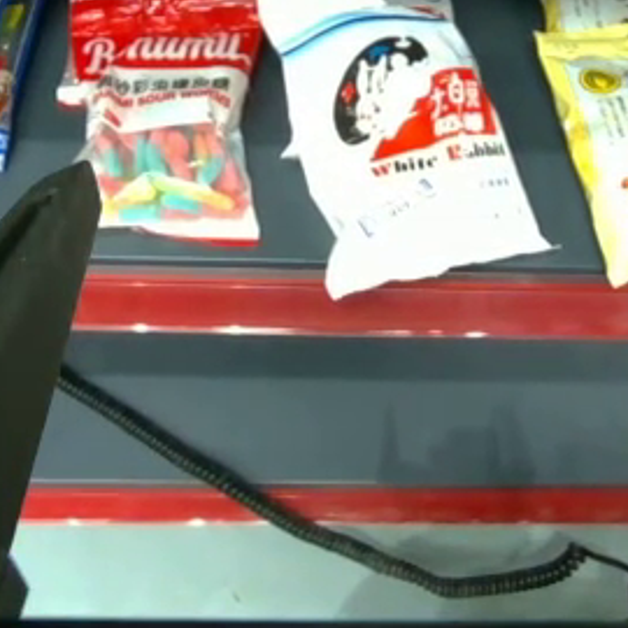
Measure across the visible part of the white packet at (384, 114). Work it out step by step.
Actual size: about 11.4 cm
Endpoints: (294, 137), (482, 91)
Size in pixels = sqrt((482 - 294)^2 + (137 - 91)^2) = 194 px
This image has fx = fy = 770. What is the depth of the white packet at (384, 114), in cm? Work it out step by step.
Depth = focal length * actual size / size in pixels = 770 * 11.4 / 194 = 45.2 cm
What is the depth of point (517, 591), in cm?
79.9
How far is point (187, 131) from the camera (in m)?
0.466
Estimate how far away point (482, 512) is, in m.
0.787
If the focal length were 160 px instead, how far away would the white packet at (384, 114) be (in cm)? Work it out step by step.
Depth = focal length * actual size / size in pixels = 160 * 11.4 / 194 = 9.4 cm
